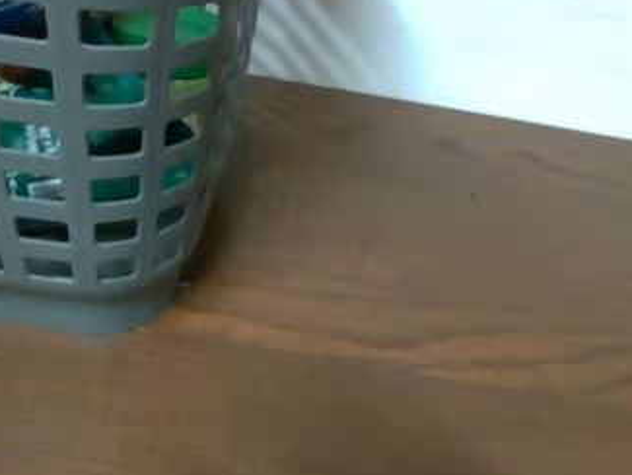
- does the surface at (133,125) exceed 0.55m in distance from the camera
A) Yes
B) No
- B) No
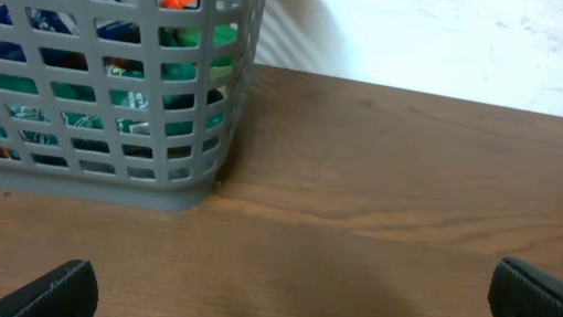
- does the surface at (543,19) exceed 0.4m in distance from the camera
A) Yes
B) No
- A) Yes
